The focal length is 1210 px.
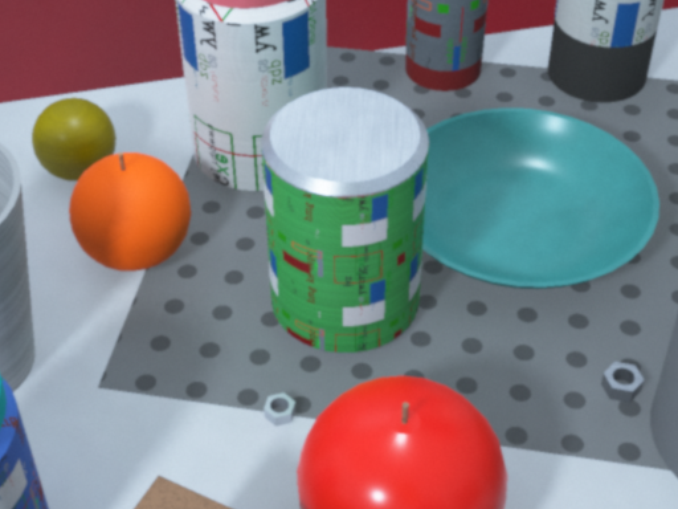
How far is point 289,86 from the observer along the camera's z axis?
61.8cm

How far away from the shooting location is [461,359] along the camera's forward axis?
1.913 ft

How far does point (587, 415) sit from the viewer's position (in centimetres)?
55.9

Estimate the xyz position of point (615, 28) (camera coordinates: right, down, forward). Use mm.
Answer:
(156, -128, 687)

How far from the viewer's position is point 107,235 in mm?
589

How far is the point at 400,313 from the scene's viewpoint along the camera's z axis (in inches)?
22.69

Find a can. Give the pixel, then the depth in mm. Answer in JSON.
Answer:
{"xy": [344, 218], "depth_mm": 518}

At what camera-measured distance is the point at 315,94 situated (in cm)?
55.2

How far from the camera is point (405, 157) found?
52.0 cm

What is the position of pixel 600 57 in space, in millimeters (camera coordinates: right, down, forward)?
(151, -114, 702)

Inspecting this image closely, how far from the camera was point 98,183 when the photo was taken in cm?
59.3
